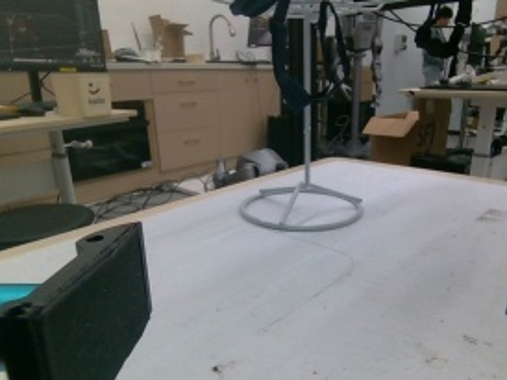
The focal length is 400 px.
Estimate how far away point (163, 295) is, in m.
0.283
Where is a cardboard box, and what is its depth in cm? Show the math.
Location: (82, 88)
Edge pixels: (81, 73), (81, 115)
Apparent size = 115 - 73 = 42 px
True size ≈ 14.6 cm
Distance from the camera = focal length × true size / apparent size = 400 × 14.6 / 42 = 139.0 cm
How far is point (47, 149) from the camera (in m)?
2.192
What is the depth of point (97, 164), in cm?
259.5
